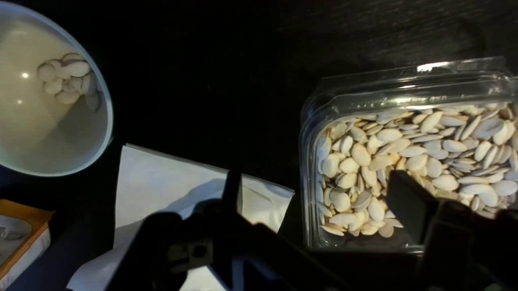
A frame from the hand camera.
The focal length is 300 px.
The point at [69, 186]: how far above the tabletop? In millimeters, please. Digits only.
0
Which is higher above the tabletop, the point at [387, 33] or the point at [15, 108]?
point at [15, 108]
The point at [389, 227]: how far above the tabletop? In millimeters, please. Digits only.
49
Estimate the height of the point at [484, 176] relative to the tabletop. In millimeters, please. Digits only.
44
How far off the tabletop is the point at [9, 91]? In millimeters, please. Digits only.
38
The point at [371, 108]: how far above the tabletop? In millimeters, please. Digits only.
54
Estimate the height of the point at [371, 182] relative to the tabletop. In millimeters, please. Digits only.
48
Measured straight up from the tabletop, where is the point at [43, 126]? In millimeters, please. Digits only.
34
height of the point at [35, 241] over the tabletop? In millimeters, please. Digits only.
38
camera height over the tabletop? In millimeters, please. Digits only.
248
